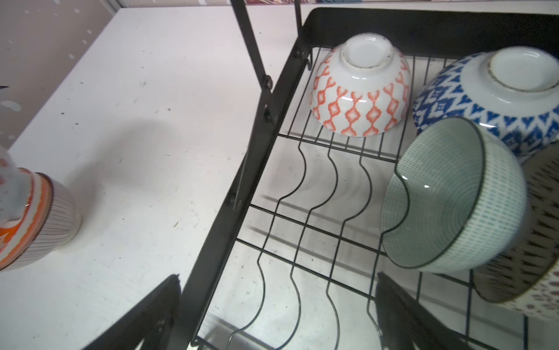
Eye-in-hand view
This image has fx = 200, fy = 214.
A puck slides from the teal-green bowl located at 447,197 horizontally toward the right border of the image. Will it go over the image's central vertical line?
No.
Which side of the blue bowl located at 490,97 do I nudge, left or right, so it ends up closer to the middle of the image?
Right.
